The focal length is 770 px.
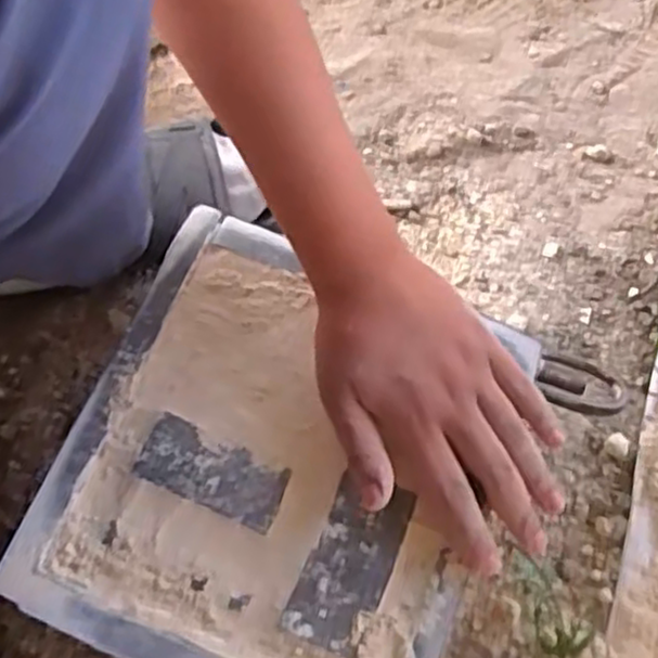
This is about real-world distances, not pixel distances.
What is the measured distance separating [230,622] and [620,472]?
287 mm

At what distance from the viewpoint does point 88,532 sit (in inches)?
18.86

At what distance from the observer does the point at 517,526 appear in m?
0.460

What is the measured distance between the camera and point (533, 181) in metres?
0.624

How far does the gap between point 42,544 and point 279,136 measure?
264mm

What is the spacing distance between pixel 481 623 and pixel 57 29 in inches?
18.80

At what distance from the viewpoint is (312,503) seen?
0.467 metres

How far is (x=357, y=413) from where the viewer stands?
446 mm

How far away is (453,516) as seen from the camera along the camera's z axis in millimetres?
448

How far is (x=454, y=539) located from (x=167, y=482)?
0.165 meters

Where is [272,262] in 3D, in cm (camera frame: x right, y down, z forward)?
(-3.4, -4.6, 50.2)

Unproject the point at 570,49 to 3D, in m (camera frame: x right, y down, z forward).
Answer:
(0.216, -0.250, 0.640)

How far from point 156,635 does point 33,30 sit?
351 millimetres

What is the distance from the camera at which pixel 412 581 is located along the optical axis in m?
0.459

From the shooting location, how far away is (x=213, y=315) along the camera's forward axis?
50.0cm

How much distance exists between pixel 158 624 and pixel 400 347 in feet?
0.644

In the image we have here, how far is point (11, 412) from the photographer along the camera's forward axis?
2.007 ft

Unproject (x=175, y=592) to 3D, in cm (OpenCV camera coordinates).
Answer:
(-8.0, 13.7, 46.8)
